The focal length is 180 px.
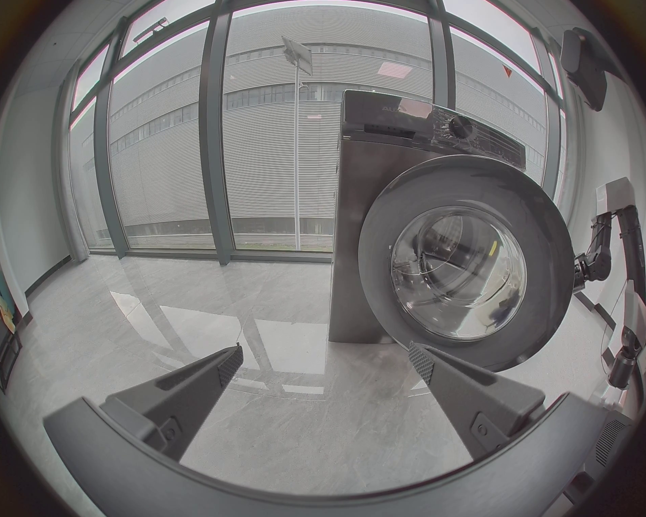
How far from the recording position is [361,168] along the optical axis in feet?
1.263

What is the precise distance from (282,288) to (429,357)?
1.006 m

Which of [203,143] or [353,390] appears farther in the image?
[203,143]

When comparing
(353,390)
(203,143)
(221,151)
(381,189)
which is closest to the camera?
(381,189)

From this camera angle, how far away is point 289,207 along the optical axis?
118.5cm

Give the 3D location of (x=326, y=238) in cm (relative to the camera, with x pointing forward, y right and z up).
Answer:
(128.4, 2.8, 14.4)

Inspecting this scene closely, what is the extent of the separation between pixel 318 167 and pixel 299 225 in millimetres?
419

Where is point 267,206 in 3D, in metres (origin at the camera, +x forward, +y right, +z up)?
(1.187, -0.388, 0.364)

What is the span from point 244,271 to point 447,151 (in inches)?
49.24

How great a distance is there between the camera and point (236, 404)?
0.446 metres

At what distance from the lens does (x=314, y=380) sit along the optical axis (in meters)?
0.556

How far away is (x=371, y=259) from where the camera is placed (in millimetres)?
461

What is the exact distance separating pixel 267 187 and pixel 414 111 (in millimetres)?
1015

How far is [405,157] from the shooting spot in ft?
1.181

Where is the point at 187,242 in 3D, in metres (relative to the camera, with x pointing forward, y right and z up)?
(1.309, -1.181, 0.138)

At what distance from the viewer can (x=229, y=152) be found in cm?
100.2

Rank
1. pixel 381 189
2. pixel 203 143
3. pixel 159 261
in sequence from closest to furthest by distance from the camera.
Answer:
pixel 381 189 → pixel 203 143 → pixel 159 261

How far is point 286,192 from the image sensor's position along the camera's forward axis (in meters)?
1.136

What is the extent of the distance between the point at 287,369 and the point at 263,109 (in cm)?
140.4

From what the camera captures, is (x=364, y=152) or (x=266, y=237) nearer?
(x=364, y=152)

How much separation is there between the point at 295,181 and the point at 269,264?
0.619m

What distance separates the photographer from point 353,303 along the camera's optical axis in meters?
0.579
